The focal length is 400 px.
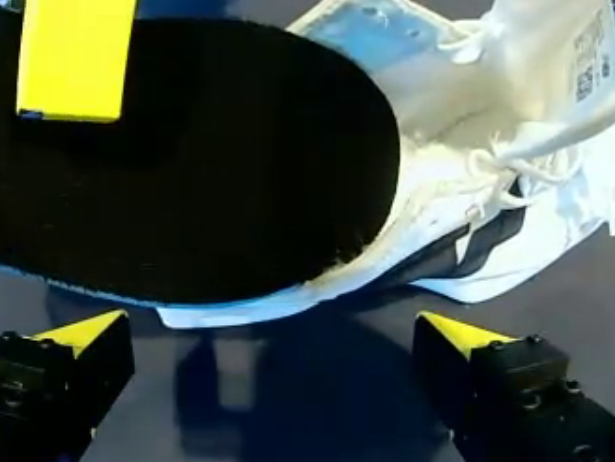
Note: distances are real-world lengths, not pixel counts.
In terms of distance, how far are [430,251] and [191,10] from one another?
0.781 feet

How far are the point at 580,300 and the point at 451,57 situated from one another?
167mm

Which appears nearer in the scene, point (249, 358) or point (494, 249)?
point (494, 249)

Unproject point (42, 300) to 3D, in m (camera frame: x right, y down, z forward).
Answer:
(-0.160, 0.048, 0.200)

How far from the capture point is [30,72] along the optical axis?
5.5 centimetres

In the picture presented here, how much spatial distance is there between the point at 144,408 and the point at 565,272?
245 millimetres

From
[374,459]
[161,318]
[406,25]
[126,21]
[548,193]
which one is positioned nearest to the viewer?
[126,21]

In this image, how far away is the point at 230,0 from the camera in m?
0.246

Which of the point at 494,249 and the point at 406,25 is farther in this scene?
the point at 494,249

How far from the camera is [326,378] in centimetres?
18.8

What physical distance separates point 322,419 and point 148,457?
0.097m

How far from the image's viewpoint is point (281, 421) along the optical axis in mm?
183

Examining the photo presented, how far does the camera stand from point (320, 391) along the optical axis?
0.187 meters

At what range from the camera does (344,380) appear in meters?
0.188

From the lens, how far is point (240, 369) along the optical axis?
7.49 inches

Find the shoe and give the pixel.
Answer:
(548,72)

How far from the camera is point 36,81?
5.6 cm

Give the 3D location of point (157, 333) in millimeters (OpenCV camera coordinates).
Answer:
(-78, 57, 195)

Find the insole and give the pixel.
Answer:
(137, 148)
